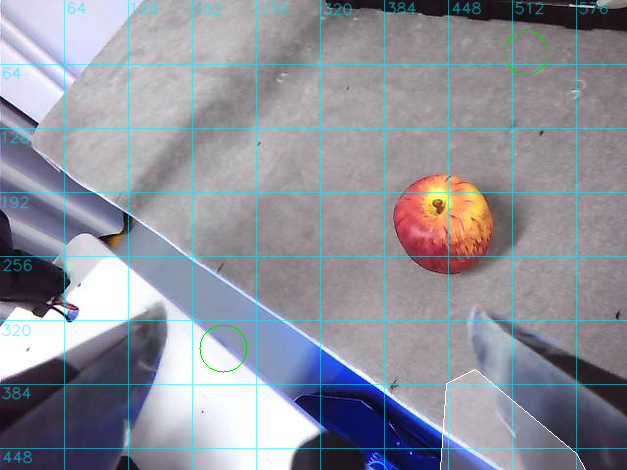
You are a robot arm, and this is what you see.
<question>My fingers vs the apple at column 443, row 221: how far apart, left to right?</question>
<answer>right 8.6 cm</answer>
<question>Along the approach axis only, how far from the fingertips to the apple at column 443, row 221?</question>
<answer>about 17.6 cm</answer>
